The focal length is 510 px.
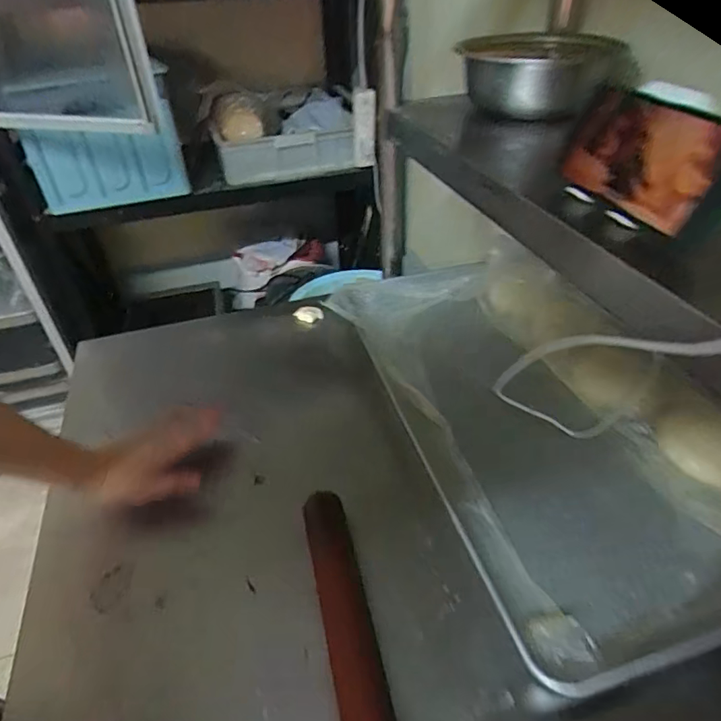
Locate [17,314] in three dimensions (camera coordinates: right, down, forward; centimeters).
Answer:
(-94.3, -12.7, 139.0)

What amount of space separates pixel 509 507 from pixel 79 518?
1.538 ft

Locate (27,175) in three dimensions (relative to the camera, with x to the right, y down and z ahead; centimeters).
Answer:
(-85.2, -47.4, 129.7)

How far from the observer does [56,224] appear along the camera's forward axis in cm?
139.6

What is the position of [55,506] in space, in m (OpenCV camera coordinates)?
(-0.344, 0.165, 0.571)

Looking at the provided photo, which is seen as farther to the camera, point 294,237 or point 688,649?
point 294,237

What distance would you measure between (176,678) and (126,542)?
14.9cm

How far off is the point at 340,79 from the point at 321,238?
24.05 inches

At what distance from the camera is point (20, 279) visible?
1.326 meters

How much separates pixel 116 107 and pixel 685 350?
1.144 metres

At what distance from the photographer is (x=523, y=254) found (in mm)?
739

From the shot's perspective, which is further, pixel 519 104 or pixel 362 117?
pixel 362 117

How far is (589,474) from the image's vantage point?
0.551m

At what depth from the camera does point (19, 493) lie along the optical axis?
1.620 meters

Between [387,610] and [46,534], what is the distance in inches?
14.88

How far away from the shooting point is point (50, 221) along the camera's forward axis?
1388 millimetres

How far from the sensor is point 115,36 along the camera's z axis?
1006 mm

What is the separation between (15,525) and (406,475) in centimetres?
142.4

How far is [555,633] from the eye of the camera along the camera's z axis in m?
0.412

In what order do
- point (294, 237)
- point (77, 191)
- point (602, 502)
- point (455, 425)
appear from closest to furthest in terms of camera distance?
point (602, 502) < point (455, 425) < point (77, 191) < point (294, 237)

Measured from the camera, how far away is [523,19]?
0.903 m

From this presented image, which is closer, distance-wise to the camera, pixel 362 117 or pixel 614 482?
pixel 614 482

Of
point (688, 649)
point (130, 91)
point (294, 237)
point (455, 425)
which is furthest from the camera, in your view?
point (294, 237)
